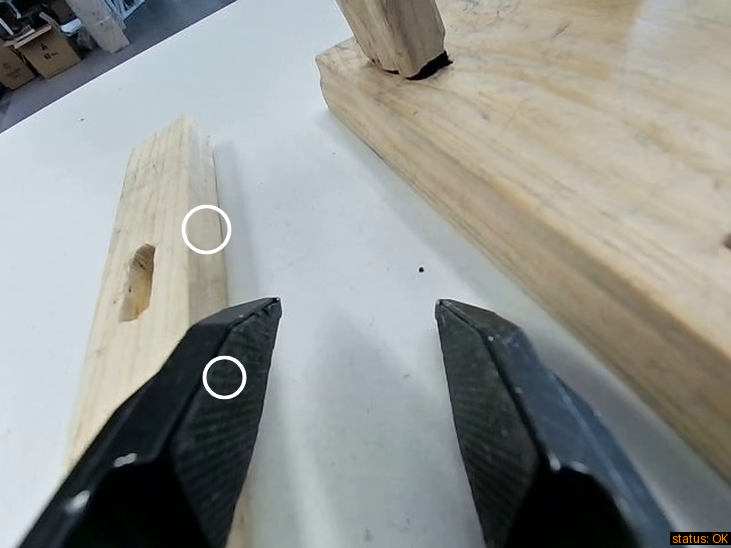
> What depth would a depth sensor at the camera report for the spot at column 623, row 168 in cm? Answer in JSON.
{"result_cm": 7.7}
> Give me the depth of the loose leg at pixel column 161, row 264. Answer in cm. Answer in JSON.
{"result_cm": 11.4}
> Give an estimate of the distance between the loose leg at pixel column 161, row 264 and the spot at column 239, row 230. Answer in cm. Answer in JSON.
{"result_cm": 4.4}
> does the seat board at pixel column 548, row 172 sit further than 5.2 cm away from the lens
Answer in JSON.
{"result": true}
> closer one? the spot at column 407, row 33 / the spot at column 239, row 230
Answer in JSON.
{"result": "spot at column 407, row 33"}
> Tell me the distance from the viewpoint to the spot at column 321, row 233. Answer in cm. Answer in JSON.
{"result_cm": 13.8}
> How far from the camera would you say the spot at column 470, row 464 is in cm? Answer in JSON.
{"result_cm": 7.3}
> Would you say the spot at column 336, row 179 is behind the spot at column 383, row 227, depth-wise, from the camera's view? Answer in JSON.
{"result": true}
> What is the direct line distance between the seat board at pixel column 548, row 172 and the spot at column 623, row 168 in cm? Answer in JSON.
{"result_cm": 1.5}
